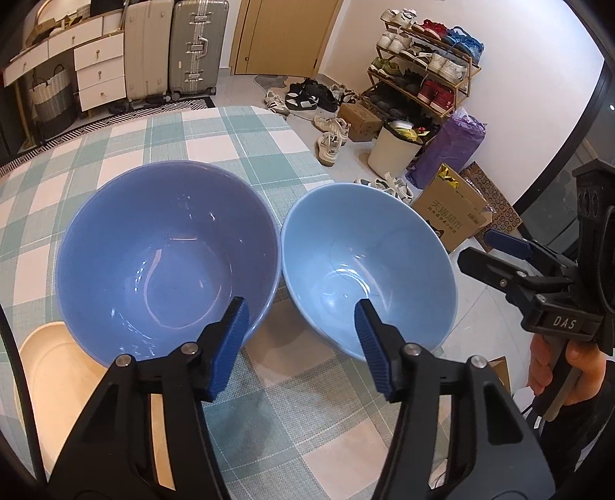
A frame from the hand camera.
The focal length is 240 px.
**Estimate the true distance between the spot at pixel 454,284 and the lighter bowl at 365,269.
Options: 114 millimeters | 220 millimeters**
114 millimeters

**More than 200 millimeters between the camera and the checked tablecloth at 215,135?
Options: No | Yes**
Yes

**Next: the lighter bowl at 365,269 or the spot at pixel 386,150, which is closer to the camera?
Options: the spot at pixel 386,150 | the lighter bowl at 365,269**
the lighter bowl at 365,269

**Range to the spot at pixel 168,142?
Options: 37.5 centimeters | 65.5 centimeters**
37.5 centimeters

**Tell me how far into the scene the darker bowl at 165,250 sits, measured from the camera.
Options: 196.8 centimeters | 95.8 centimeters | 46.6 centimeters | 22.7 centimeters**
22.7 centimeters

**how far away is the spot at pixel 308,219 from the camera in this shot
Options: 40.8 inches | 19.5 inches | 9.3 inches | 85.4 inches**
9.3 inches

